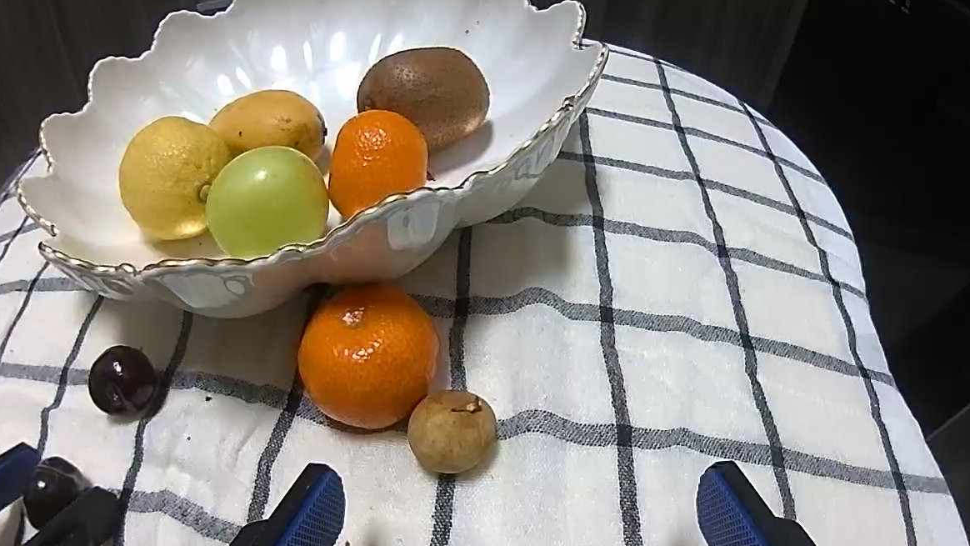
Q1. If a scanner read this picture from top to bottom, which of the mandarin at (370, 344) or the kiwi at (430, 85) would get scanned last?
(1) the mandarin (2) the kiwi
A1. 1

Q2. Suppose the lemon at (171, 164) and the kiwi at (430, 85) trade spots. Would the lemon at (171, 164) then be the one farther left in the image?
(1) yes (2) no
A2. 2

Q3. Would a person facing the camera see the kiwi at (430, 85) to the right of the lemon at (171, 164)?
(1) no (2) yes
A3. 1

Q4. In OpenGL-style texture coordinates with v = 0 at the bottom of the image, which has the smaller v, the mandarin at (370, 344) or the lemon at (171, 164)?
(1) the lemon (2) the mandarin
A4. 2

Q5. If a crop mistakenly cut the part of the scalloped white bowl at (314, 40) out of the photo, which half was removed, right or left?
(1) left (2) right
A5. 1

